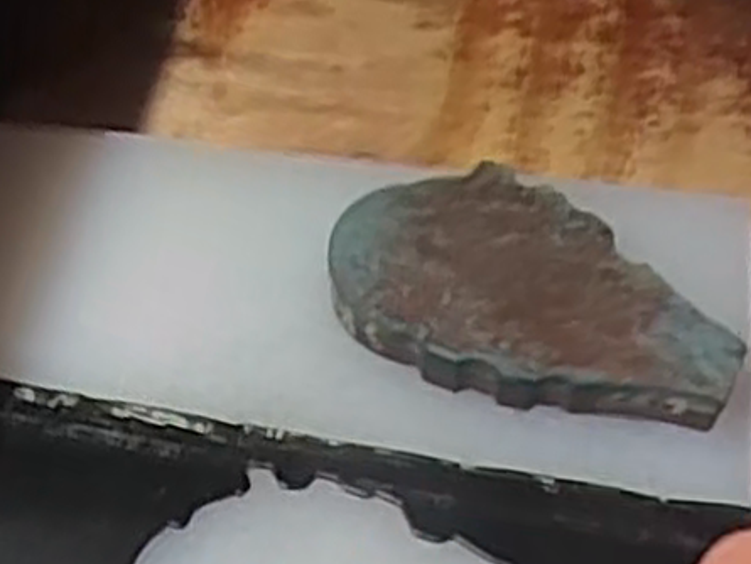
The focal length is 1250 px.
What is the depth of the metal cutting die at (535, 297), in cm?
47.3
